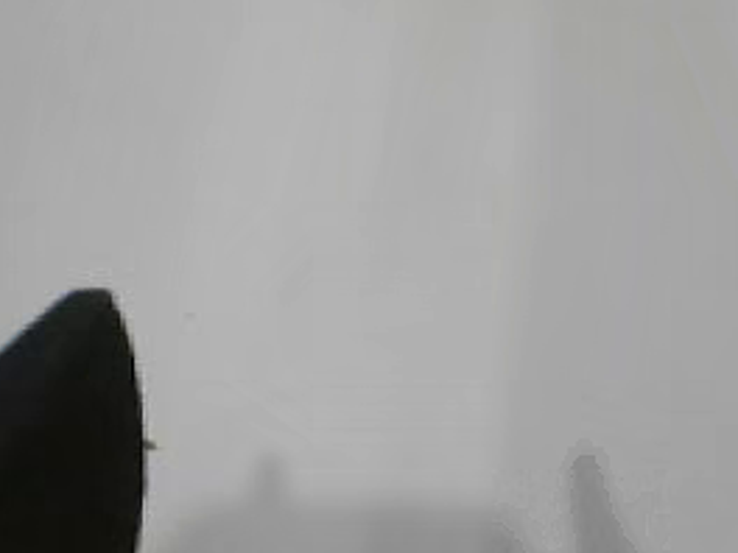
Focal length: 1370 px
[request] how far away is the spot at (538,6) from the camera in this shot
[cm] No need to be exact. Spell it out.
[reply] Thirty-six centimetres.
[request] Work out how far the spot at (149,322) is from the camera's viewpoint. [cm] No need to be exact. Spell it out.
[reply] Thirty-two centimetres.
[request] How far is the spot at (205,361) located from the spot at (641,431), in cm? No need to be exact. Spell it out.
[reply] Ten centimetres.
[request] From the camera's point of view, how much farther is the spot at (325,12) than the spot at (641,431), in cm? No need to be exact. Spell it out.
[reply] Six centimetres.
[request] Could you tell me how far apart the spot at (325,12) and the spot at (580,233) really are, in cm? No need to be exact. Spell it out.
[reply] Nine centimetres.
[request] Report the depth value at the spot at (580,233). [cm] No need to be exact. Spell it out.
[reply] Thirty-three centimetres.
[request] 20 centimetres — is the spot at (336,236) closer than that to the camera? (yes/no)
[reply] No.
